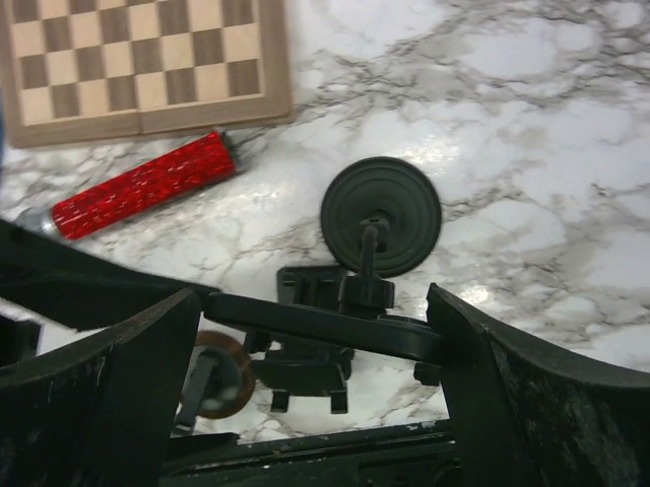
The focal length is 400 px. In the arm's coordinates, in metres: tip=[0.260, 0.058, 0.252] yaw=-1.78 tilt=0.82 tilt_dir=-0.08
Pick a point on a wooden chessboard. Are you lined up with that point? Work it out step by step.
Wooden chessboard: pixel (93, 70)
Spot straight below the gripper: (311, 298)
Gap right in the image ≈ -0.244 m
Gap up in the image ≈ 0.175 m
Image right, in the arm's axes = (cos(yaw), sin(yaw)) = (cos(-1.78), sin(-1.78)) = (-0.208, -0.978)
Image up, in the arm's axes = (-sin(yaw), cos(yaw)) = (0.978, -0.208)
Move = gap right · image right + gap up · image up = -0.244 · (-0.208, -0.978) + 0.175 · (0.978, -0.208) = (0.222, 0.202) m
New position = tip + move = (0.260, 0.058) + (0.222, 0.202) = (0.482, 0.260) m
Distance to move = √(0.222² + 0.202²) = 0.300 m
Lined up (within 0.02 m)? 0.300 ≥ 0.02, so no
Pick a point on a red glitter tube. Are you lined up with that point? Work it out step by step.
Red glitter tube: pixel (201, 162)
Spot straight below the gripper: (311, 298)
Gap right in the image ≈ -0.134 m
Gap up in the image ≈ 0.083 m
Image right, in the arm's axes = (cos(yaw), sin(yaw)) = (cos(-1.78), sin(-1.78)) = (-0.208, -0.978)
Image up, in the arm's axes = (-sin(yaw), cos(yaw)) = (0.978, -0.208)
Move = gap right · image right + gap up · image up = -0.134 · (-0.208, -0.978) + 0.083 · (0.978, -0.208) = (0.109, 0.114) m
New position = tip + move = (0.260, 0.058) + (0.109, 0.114) = (0.369, 0.172) m
Distance to move = √(0.109² + 0.114²) = 0.158 m
Lined up (within 0.02 m)? 0.158 ≥ 0.02, so no
